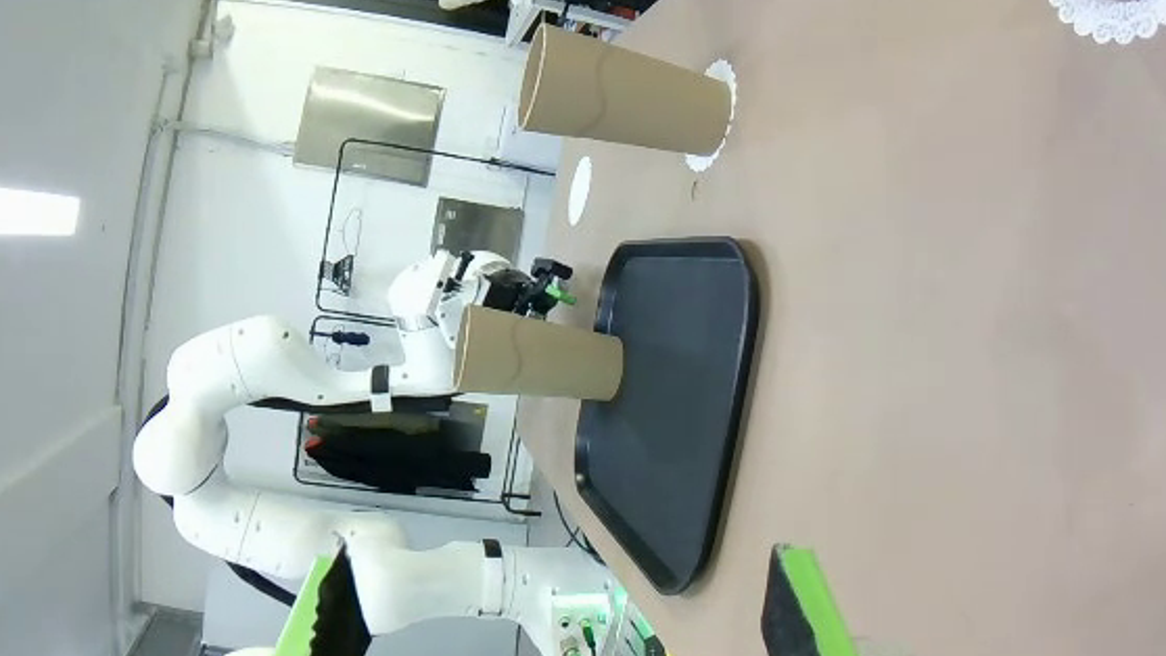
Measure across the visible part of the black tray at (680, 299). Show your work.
True size ≈ 26.2 cm
Opposite edges: (637, 562), (691, 239)
Size in the image = √((691 - 637)² + (562 - 239)²) = 327 px
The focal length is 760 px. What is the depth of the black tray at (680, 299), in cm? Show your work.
Depth = focal length × true size / size in the image = 760 × 26.2 / 327 = 60.9 cm
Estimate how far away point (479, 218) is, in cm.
434.7
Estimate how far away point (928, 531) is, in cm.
30.2
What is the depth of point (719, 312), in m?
0.531
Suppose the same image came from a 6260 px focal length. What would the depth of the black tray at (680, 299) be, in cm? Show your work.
Depth = focal length × true size / size in the image = 6260 × 26.2 / 327 = 501.6 cm
